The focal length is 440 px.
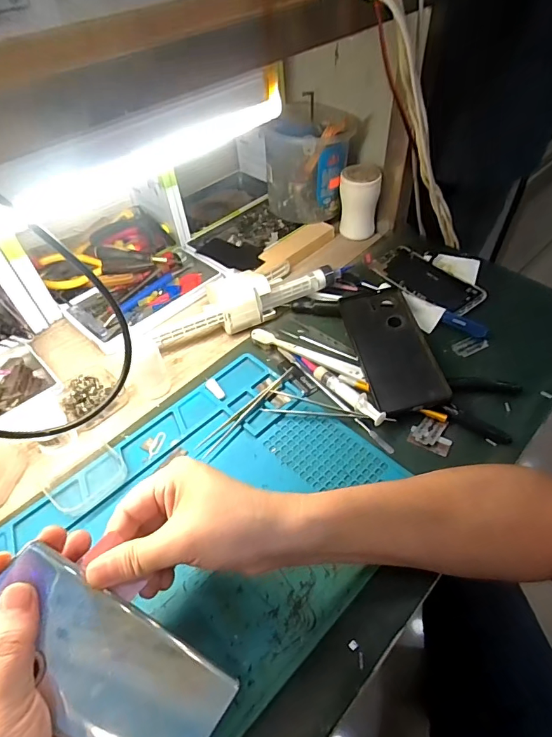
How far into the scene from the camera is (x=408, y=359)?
17.83 inches

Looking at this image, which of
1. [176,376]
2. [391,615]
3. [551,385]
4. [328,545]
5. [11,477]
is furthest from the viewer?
[551,385]

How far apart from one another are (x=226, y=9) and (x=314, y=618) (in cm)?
41.8

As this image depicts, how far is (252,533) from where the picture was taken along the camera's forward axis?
0.843 feet

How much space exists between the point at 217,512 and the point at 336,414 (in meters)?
0.197

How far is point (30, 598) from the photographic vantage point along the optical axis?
9.32 inches

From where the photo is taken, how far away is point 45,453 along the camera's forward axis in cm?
42.2

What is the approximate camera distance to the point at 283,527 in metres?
0.261

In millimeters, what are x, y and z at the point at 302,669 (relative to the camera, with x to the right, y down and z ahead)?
(19, 210, 287)

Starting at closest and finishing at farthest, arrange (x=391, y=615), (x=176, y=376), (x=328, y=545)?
(x=328, y=545), (x=391, y=615), (x=176, y=376)

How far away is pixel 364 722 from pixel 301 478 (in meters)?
0.763

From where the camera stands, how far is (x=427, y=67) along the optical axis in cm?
48.9

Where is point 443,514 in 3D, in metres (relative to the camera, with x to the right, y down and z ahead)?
(0.113, 0.099, 0.281)

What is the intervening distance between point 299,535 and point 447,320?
0.332 m

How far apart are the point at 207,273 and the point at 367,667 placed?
47.6 centimetres

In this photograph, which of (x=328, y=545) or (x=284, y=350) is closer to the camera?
(x=328, y=545)

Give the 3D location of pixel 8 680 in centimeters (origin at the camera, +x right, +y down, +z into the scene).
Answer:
(-13.3, 15.6, 21.4)

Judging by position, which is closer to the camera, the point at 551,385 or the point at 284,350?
the point at 284,350

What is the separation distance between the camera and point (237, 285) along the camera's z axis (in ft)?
1.659

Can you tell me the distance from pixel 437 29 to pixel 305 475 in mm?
467

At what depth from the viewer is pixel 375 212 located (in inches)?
24.25

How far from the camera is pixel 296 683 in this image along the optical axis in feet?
0.925

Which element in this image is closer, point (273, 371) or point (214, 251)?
point (273, 371)
